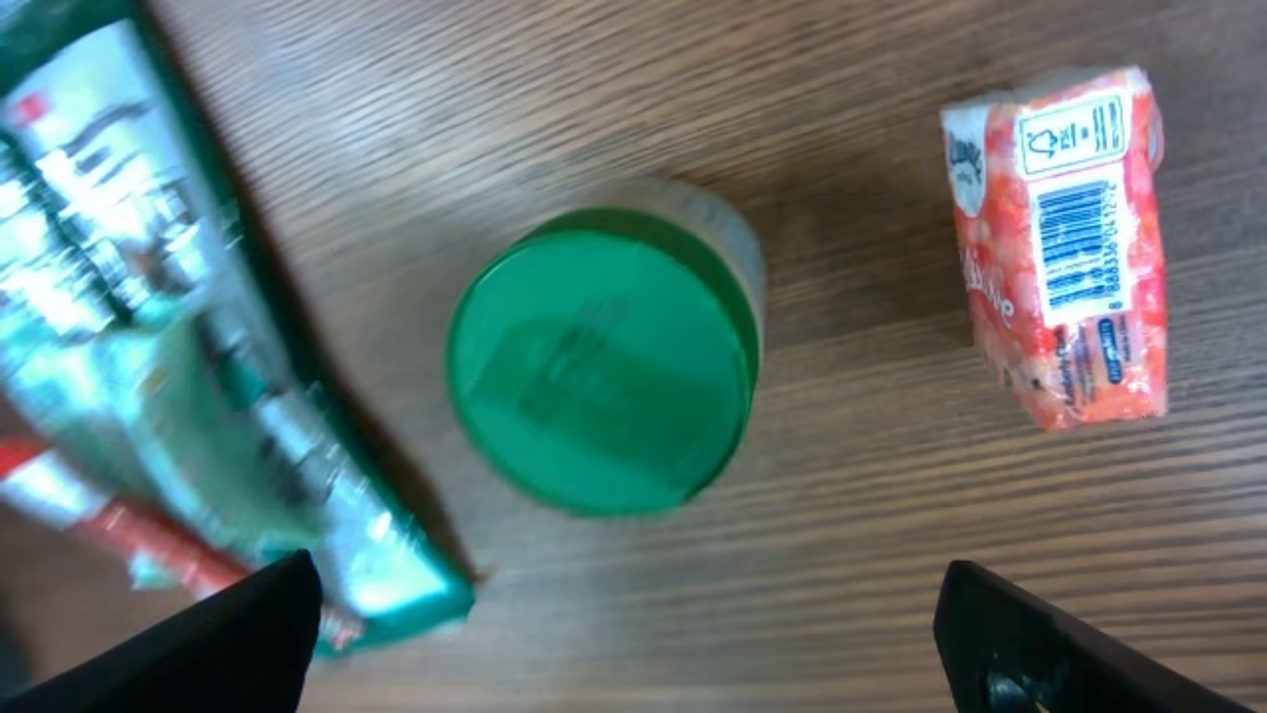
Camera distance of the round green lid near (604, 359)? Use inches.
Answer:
5 in
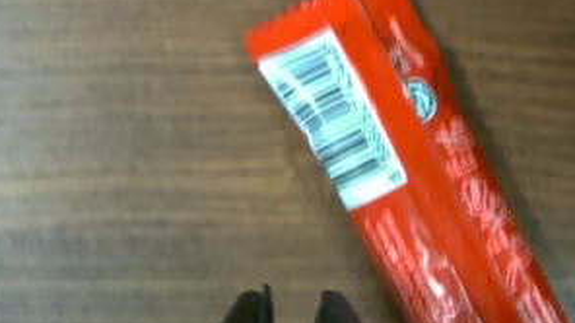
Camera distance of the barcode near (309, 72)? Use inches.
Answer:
5 in
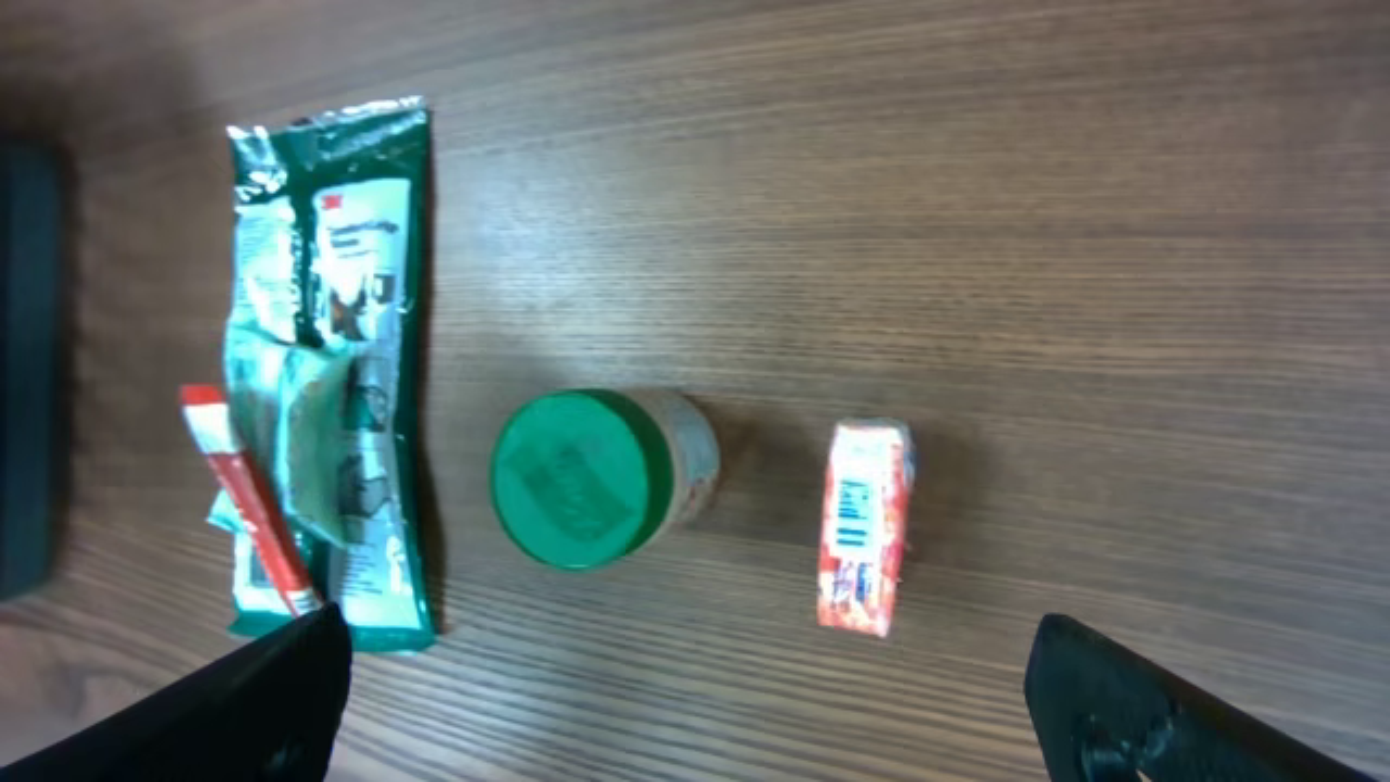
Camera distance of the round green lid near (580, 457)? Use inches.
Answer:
10 in
